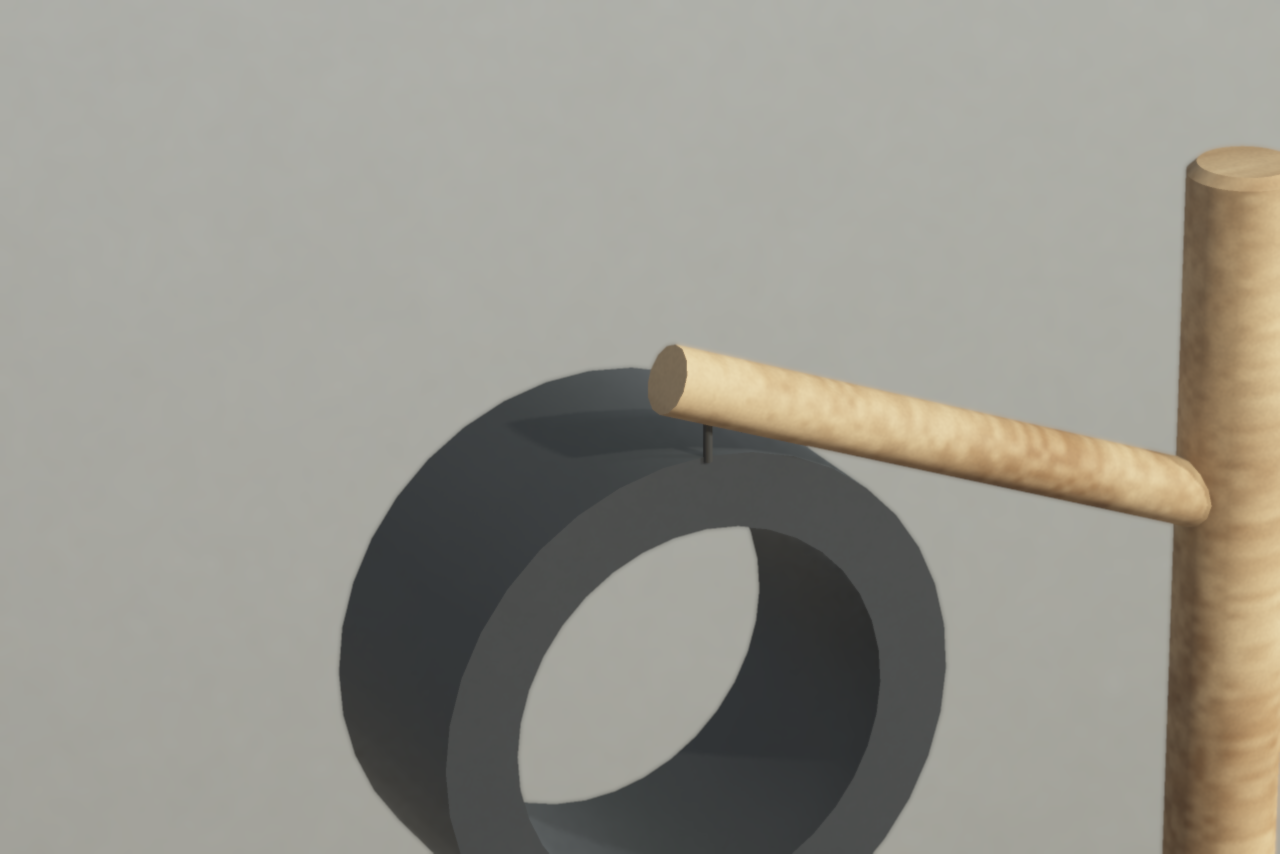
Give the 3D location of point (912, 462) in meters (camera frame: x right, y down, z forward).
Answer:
(0.050, 0.007, 0.861)

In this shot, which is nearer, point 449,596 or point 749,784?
point 449,596

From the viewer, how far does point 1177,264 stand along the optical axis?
10.622 ft

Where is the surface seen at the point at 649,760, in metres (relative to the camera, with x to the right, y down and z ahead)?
(0.007, 0.235, 3.282)

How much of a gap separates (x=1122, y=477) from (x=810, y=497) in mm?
64

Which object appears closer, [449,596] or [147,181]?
[449,596]

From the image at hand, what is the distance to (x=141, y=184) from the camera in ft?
9.956

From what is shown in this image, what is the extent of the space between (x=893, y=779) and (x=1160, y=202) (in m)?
2.357

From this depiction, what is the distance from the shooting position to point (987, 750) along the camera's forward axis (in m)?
3.345

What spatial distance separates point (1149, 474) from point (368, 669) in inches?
6.01

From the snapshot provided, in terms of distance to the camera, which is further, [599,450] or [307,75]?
[307,75]

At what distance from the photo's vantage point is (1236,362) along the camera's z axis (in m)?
0.882

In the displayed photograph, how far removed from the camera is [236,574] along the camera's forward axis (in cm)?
315.3

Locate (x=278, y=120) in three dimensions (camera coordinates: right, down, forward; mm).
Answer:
(-236, -200, 3041)

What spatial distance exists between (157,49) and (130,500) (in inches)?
12.35

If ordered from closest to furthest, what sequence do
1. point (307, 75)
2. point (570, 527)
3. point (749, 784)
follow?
point (570, 527) < point (749, 784) < point (307, 75)

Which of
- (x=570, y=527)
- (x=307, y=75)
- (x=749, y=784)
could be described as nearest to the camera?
(x=570, y=527)

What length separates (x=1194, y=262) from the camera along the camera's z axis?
0.880 metres

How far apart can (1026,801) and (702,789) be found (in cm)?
247.8

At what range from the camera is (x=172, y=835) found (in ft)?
10.545

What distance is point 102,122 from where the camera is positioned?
3.013 meters

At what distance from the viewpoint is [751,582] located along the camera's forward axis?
127.93 inches

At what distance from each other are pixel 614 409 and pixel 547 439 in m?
0.015
